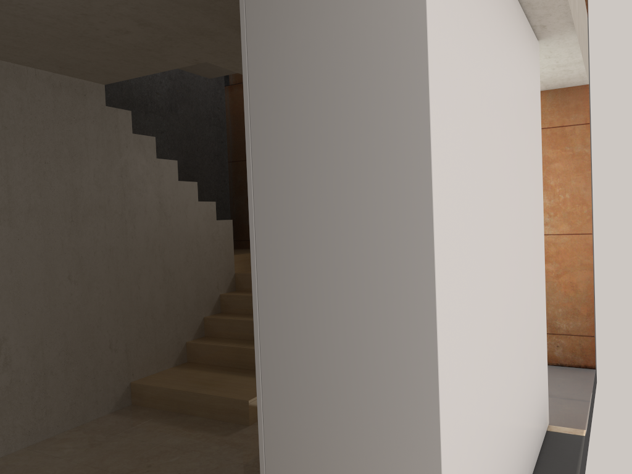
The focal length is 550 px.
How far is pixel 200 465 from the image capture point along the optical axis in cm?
321

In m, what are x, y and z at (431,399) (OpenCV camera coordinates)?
(0.31, 0.44, 1.48)

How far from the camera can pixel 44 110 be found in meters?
3.73

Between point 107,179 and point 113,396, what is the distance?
1663 mm

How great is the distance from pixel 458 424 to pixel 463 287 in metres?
0.41

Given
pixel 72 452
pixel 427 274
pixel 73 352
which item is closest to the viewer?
pixel 427 274

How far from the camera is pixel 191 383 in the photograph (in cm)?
424

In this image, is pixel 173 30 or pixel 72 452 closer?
pixel 173 30

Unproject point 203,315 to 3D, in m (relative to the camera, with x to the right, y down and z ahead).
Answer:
(-1.05, 0.73, 5.11)

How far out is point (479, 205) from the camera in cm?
193

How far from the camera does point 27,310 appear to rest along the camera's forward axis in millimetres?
3597

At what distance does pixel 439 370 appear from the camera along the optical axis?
4.82 feet

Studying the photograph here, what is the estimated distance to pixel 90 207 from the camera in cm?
404

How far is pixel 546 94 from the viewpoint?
497 centimetres

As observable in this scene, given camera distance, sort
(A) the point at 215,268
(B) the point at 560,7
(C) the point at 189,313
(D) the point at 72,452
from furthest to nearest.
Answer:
(A) the point at 215,268
(C) the point at 189,313
(D) the point at 72,452
(B) the point at 560,7

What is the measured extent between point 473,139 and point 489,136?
261 mm

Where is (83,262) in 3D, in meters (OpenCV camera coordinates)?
(-1.69, 0.19, 3.98)

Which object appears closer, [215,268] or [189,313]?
[189,313]

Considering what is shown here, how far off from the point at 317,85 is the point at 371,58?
0.18 meters

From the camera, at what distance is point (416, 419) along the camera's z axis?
4.92ft

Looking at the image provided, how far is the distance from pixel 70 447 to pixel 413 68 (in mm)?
3314

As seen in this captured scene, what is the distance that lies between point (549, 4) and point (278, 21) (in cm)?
193

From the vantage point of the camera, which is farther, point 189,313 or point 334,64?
point 189,313
